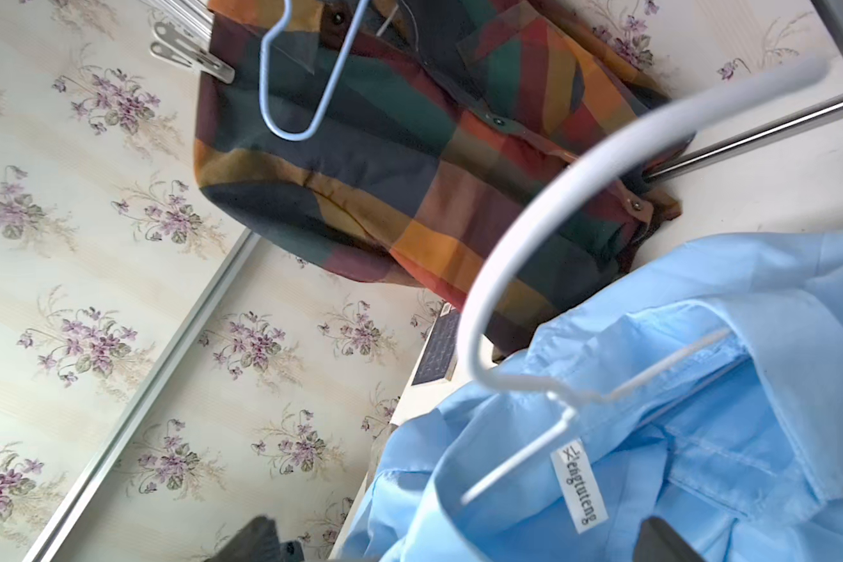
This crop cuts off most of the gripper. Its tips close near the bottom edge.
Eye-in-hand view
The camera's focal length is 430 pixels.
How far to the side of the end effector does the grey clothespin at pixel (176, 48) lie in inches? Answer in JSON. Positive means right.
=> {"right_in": -7.8}
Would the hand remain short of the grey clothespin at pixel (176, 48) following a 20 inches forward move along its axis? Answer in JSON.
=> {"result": false}
